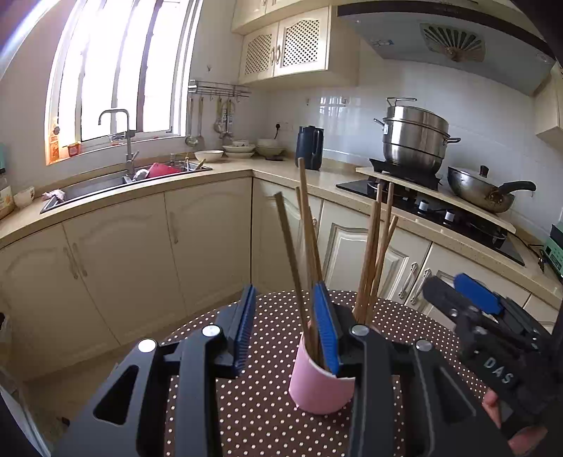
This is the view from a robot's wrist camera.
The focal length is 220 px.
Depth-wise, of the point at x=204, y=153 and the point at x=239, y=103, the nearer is the point at x=204, y=153.
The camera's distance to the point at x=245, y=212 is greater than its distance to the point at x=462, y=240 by 23.8 inches.
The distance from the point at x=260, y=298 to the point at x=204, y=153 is 41.0 inches.
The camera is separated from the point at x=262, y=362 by 10.2 inches.
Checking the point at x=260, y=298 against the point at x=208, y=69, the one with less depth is the point at x=260, y=298.
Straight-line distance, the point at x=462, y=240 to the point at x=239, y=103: 61.5 inches.
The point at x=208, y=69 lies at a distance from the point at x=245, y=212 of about 41.6 inches.
